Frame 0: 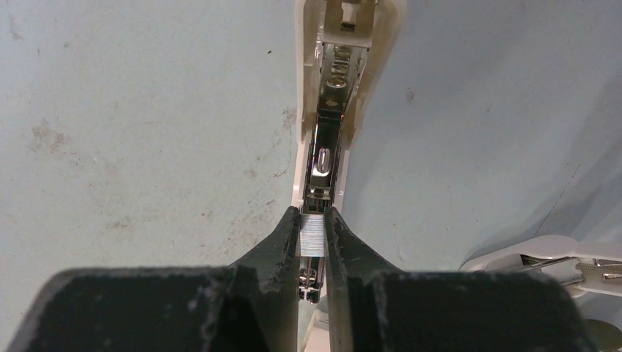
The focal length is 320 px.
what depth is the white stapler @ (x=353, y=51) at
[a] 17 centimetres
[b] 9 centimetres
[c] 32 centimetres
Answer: b
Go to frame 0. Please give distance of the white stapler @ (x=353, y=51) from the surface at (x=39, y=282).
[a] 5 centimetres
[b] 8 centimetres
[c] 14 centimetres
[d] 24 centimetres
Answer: d
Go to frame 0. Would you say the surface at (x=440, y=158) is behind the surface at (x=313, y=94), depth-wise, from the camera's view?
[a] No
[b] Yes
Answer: b
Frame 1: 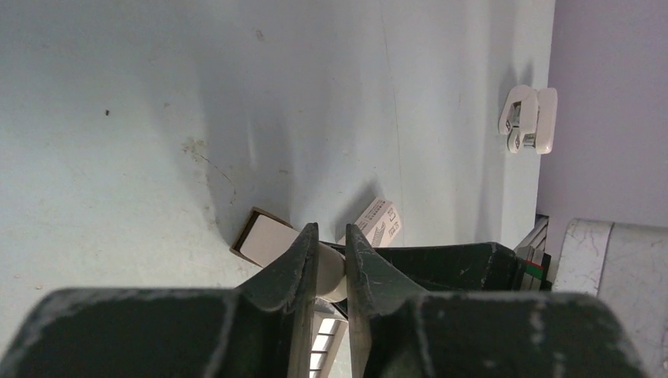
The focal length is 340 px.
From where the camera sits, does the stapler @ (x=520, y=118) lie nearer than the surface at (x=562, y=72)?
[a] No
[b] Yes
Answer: b
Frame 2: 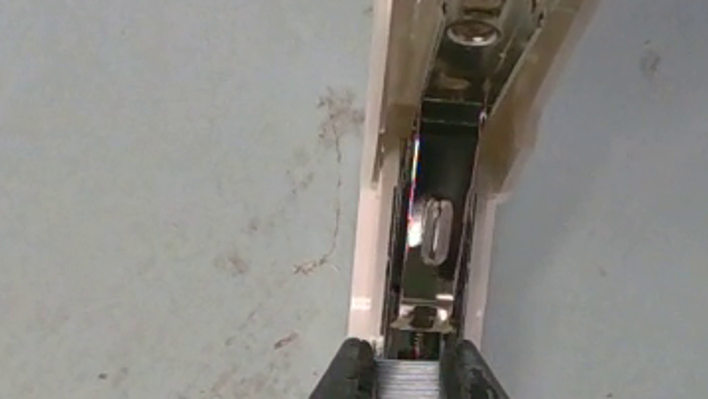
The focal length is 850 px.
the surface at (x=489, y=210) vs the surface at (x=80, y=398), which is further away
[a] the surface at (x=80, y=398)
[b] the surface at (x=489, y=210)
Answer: a
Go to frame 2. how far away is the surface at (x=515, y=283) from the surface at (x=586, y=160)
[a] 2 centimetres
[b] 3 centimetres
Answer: b
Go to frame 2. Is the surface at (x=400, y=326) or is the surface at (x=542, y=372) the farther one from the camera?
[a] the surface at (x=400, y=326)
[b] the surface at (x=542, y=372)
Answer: b
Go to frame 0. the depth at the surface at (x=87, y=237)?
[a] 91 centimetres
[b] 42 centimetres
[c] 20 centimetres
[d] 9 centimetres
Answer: c
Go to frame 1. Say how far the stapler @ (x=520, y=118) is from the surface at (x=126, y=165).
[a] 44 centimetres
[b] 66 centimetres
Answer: a
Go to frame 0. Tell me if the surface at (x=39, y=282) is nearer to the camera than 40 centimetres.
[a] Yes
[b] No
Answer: a
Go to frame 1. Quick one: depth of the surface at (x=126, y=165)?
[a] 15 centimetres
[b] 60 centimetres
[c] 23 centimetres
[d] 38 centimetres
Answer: a
